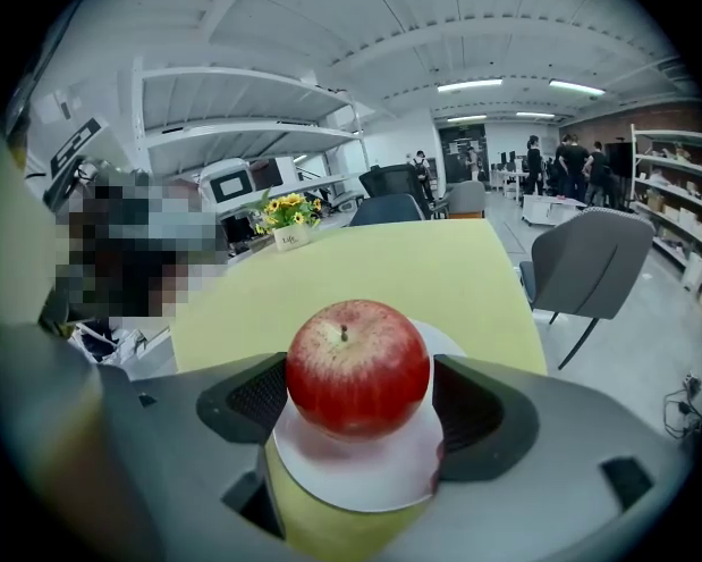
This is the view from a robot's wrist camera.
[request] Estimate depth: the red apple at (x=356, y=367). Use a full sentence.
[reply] The scene depth at the red apple at (x=356, y=367) is 6.7 centimetres.
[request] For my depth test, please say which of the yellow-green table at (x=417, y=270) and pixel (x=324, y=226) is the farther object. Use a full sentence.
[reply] Seen from the camera, of the yellow-green table at (x=417, y=270) and pixel (x=324, y=226) the further one is pixel (x=324, y=226).
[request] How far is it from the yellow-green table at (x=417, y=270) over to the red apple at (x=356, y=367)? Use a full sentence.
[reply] Measured in 3D, the distance from the yellow-green table at (x=417, y=270) to the red apple at (x=356, y=367) is 22.5 centimetres.
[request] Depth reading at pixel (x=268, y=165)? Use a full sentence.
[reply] The estimated depth of pixel (x=268, y=165) from the camera is 163.7 centimetres.
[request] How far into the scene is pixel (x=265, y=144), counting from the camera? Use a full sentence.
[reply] From the lens, pixel (x=265, y=144) is about 109.1 centimetres away.
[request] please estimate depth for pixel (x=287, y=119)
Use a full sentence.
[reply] The distance from the camera to pixel (x=287, y=119) is 141.2 centimetres.
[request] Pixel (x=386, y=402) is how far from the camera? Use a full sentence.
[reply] Relative to the camera, pixel (x=386, y=402) sits at a depth of 6.3 centimetres.
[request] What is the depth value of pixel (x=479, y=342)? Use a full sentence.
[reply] Relative to the camera, pixel (x=479, y=342) sits at a depth of 13.0 centimetres.
